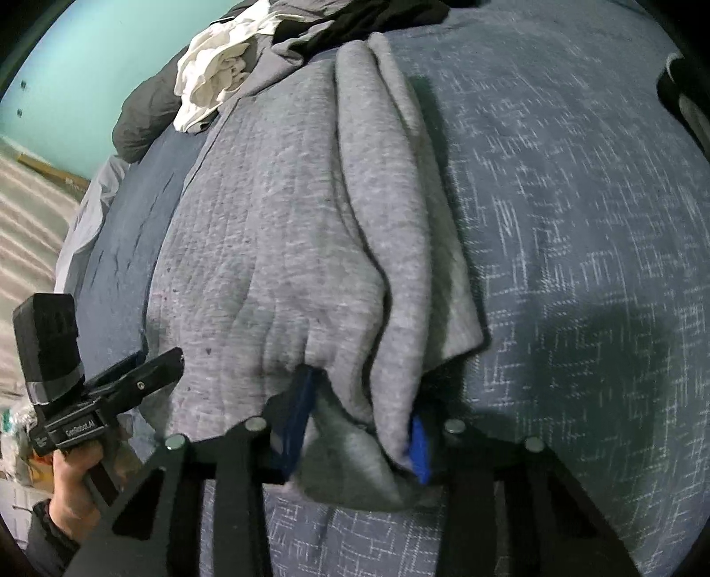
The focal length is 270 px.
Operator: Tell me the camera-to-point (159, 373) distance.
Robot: Approx. 136 millimetres
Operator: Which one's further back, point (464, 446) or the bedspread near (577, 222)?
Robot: The bedspread near (577, 222)
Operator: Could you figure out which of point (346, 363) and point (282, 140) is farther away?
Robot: Point (282, 140)
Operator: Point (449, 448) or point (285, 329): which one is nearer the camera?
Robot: Point (449, 448)
